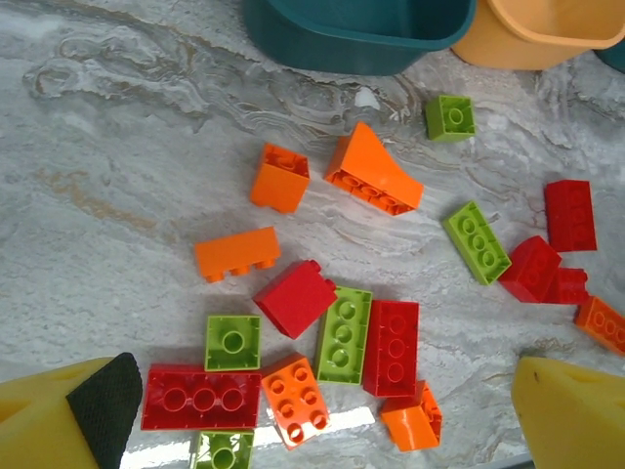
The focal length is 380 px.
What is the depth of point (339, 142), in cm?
28.5
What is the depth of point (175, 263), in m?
0.240
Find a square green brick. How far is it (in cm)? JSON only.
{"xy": [232, 336], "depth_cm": 22.8}
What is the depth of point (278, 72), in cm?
27.9
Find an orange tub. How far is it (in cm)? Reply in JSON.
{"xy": [518, 34], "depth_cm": 27.8}
